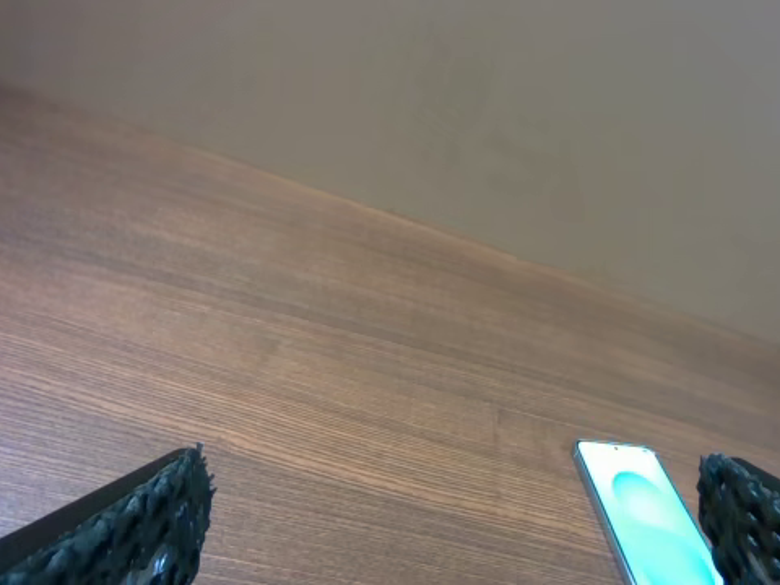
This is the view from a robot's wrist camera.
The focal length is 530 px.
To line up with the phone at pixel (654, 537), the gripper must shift right.
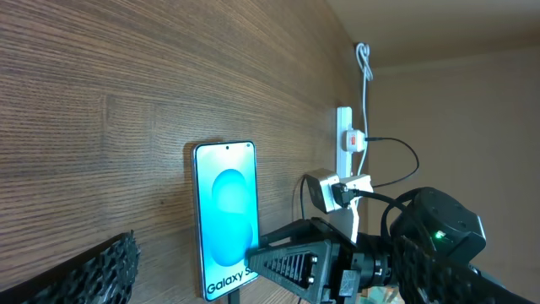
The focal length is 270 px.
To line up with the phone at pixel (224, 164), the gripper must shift left.
